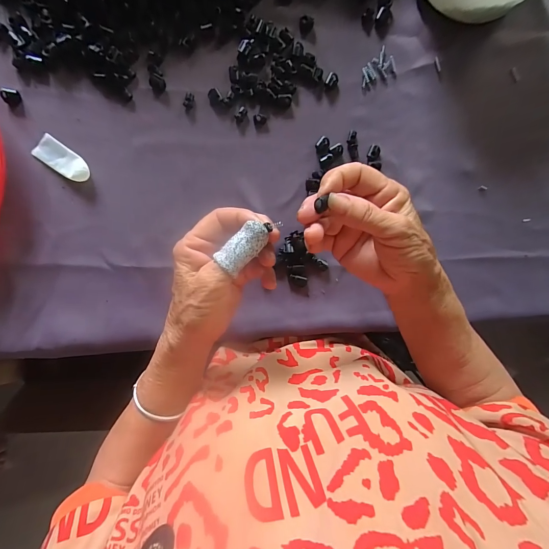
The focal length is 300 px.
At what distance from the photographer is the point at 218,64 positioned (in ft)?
1.01

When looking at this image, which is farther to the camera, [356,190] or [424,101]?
[424,101]

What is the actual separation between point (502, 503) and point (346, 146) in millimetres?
321

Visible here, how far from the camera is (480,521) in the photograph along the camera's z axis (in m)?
0.16

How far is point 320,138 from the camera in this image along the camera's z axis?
326 millimetres

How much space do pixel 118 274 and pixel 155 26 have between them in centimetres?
25.3

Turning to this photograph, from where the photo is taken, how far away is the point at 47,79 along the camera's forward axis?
295mm

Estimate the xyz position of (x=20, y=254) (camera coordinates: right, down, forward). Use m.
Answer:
(-0.262, -0.021, 0.307)

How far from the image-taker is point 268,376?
288mm

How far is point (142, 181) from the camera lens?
314 millimetres

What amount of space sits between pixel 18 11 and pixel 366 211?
1.237 ft

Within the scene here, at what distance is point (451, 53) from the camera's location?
0.33 metres

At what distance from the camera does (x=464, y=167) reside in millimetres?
350

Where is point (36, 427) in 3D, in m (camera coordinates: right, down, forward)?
(-0.484, 0.313, 0.606)

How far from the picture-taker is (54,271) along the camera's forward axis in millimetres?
314

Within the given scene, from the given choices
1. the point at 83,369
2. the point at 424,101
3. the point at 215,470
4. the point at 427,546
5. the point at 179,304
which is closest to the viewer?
the point at 427,546

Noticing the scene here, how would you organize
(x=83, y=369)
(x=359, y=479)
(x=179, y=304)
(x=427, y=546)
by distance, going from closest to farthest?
(x=427, y=546), (x=359, y=479), (x=179, y=304), (x=83, y=369)

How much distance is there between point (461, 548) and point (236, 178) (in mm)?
325

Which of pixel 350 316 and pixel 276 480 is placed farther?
pixel 350 316

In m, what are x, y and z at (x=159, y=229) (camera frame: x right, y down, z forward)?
(-0.125, -0.049, 0.322)

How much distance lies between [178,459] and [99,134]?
1.020 ft

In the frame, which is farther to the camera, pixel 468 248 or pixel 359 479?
pixel 468 248

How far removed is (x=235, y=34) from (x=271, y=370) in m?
0.34
